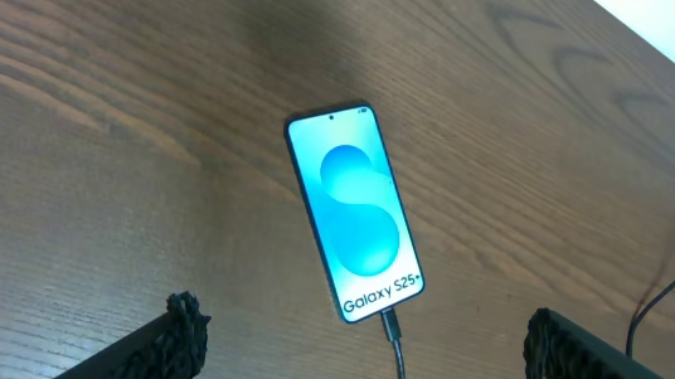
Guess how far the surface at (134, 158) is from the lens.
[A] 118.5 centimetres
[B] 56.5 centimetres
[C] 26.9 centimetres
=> [C]
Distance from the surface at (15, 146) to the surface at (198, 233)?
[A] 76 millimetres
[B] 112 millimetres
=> [B]
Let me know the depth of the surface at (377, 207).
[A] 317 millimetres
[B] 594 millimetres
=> [A]
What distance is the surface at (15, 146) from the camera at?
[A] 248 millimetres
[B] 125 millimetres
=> [A]
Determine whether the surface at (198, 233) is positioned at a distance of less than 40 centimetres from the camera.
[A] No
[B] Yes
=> [B]
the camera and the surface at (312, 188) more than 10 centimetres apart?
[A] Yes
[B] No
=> [A]
